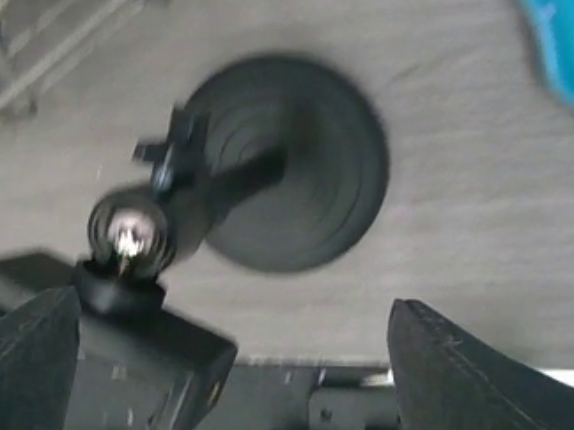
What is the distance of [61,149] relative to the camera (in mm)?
383

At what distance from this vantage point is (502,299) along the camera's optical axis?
348mm

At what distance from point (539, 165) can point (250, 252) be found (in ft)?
0.483

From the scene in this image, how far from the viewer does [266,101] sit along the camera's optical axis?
34.7 cm

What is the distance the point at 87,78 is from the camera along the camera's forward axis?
1.222ft

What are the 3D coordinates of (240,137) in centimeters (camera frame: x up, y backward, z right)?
(3.9, -35.2, -2.4)

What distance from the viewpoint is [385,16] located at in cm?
33.5

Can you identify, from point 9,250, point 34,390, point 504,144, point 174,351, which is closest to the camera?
point 34,390

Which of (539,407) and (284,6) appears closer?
(539,407)

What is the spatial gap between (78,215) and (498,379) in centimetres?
33.0

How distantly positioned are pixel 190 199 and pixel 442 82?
0.575ft

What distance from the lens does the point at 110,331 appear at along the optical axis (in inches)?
7.18

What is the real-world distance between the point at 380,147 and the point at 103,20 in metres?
0.161

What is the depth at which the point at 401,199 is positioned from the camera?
0.350m

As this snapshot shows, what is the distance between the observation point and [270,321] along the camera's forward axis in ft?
1.235

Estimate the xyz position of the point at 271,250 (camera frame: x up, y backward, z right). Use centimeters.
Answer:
(-1.8, -36.0, -0.8)

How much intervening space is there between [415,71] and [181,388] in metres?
0.214

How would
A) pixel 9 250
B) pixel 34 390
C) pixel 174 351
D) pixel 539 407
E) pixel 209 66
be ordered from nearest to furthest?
pixel 539 407 → pixel 34 390 → pixel 174 351 → pixel 209 66 → pixel 9 250

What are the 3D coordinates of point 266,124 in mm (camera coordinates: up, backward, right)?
(45, -349, -11)

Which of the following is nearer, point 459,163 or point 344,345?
point 459,163

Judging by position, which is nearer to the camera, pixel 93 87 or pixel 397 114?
pixel 397 114

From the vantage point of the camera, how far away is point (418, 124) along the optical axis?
1.120 ft

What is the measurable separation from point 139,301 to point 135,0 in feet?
0.726
